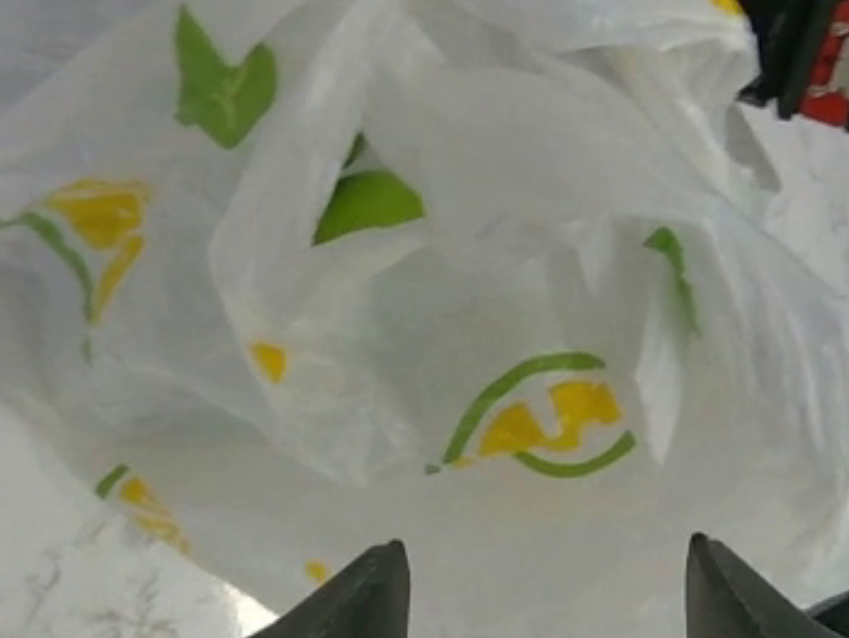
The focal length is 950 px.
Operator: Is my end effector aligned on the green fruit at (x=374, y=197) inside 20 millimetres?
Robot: nope
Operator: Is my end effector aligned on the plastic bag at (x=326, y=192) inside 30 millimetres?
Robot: nope
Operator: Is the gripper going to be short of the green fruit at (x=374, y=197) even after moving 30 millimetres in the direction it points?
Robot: yep
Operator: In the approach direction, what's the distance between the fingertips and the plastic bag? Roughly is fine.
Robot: approx. 54 millimetres
